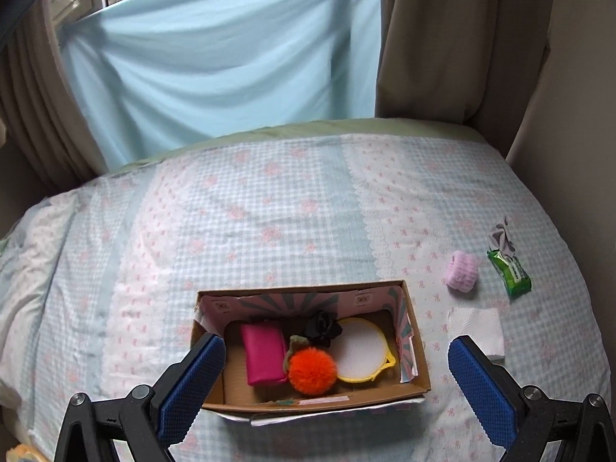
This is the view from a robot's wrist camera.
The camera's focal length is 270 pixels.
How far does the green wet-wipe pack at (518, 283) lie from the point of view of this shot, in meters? Approx. 0.454 meters.
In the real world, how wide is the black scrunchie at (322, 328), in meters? Approx. 0.045 meters.
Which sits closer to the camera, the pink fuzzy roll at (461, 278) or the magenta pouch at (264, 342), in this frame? The magenta pouch.
